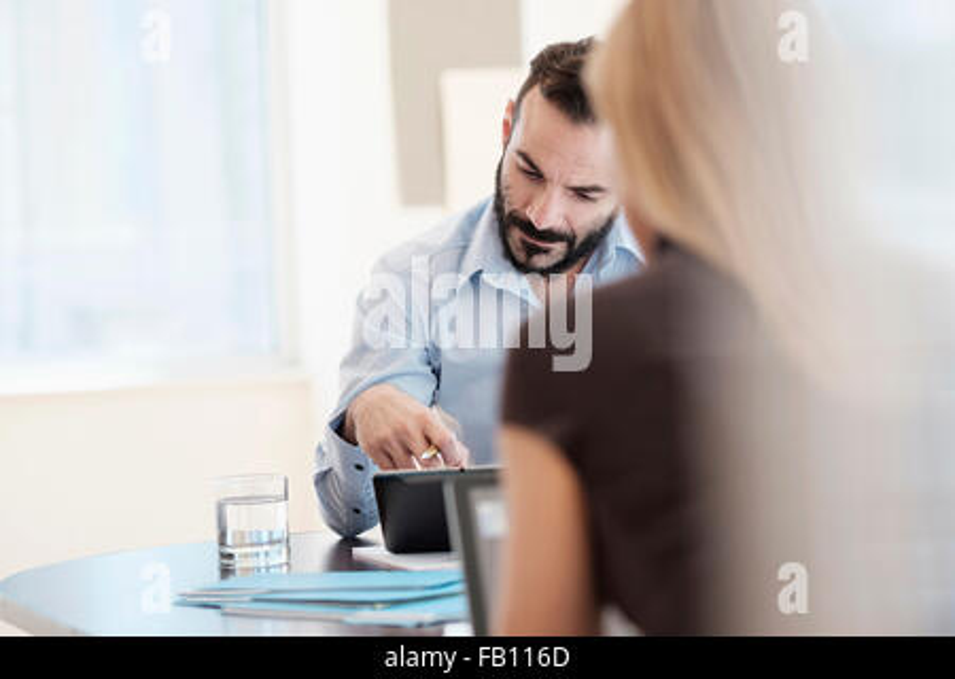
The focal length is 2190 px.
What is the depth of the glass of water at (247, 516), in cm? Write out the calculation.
Endpoints: (251, 473), (251, 571)
Actual size: about 10.1 cm
Size in pixels = 571 - 473 = 98 px
Depth = focal length * actual size / size in pixels = 2190 * 10.1 / 98 = 225.7 cm
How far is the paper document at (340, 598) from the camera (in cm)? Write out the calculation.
Endpoints: (177, 603), (466, 598)
Actual size: about 26.2 cm
Size in pixels = sqrt((466 - 177)^2 + (603 - 598)^2) = 289 px
Depth = focal length * actual size / size in pixels = 2190 * 26.2 / 289 = 198.5 cm
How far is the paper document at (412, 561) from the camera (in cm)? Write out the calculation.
Endpoints: (352, 554), (460, 563)
Actual size: about 10.8 cm
Size in pixels = sqrt((460 - 352)^2 + (563 - 554)^2) = 108 px
Depth = focal length * actual size / size in pixels = 2190 * 10.8 / 108 = 219.0 cm
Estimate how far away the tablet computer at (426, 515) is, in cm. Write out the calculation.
Endpoints: (373, 489), (498, 482)
Actual size: about 12.5 cm
Size in pixels = sqrt((498 - 373)^2 + (489 - 482)^2) = 125 px
Depth = focal length * actual size / size in pixels = 2190 * 12.5 / 125 = 219.0 cm
